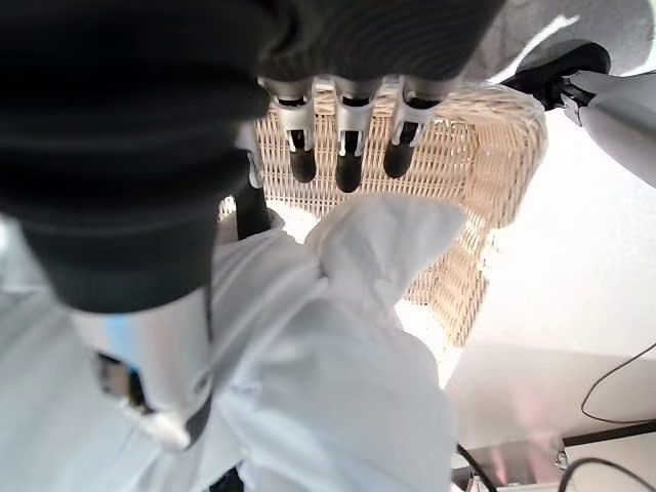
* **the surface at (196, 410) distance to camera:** 9.0cm.
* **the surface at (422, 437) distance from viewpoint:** 11.7cm.
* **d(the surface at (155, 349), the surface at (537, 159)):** 30.2cm.
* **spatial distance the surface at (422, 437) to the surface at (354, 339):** 4.2cm.
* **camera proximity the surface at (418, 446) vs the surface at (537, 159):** The surface at (418, 446).
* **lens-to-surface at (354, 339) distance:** 12.0cm.
